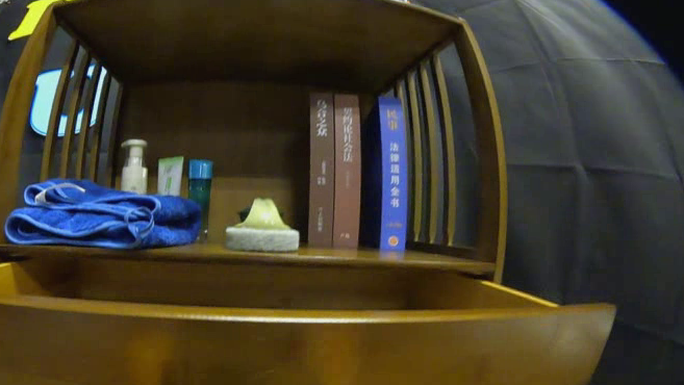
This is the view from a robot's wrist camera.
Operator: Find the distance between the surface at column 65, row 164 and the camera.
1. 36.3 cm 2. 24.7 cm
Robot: 1. 36.3 cm
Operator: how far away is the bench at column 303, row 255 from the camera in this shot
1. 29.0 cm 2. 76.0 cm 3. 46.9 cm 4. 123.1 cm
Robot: 1. 29.0 cm
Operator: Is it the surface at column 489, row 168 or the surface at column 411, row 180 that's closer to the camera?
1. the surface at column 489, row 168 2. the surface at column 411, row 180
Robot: 1. the surface at column 489, row 168
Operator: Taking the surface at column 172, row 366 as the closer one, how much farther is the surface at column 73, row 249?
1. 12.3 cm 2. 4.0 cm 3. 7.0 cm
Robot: 1. 12.3 cm
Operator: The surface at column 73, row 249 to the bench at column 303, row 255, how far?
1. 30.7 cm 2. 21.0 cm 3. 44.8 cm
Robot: 2. 21.0 cm
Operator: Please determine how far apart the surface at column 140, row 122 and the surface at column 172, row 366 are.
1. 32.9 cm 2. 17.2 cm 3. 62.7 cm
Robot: 3. 62.7 cm
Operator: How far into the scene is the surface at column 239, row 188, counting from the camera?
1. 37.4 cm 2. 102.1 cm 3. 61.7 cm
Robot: 3. 61.7 cm
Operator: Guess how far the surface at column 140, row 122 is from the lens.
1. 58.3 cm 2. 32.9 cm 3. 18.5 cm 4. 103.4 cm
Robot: 1. 58.3 cm
